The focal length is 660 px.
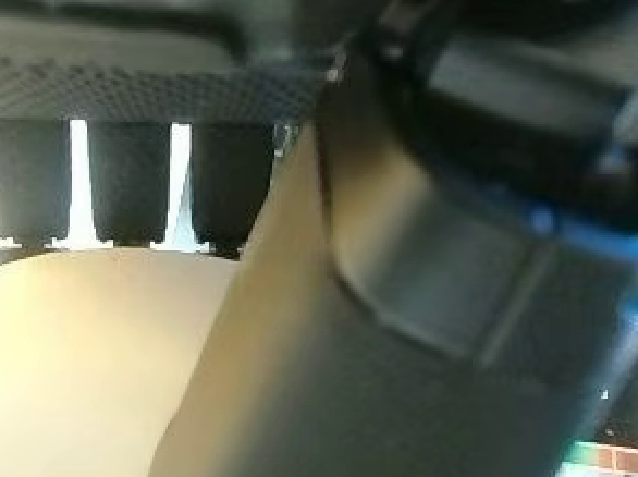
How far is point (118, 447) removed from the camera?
0.09 m

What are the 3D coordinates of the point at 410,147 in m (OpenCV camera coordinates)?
(0.007, -0.007, 0.053)

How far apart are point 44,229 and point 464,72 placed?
80mm

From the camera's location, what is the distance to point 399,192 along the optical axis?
2.06 inches

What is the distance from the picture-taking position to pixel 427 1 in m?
0.06

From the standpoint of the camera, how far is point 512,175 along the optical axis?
0.179 ft

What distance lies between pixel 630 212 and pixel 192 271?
57mm

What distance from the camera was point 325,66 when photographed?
65 millimetres

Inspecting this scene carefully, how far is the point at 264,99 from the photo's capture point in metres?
0.07

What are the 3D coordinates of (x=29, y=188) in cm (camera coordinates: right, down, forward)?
(-4.8, -0.8, 10.6)

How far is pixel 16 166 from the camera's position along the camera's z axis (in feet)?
0.34

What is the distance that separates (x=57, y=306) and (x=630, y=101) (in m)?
0.07

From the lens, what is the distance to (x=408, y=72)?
0.188 ft

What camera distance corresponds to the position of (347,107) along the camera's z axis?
2.28 inches

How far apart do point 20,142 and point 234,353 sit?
58 millimetres

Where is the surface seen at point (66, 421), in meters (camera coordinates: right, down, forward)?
(-0.036, 0.026, 0.090)

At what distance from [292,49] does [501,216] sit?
0.082 feet
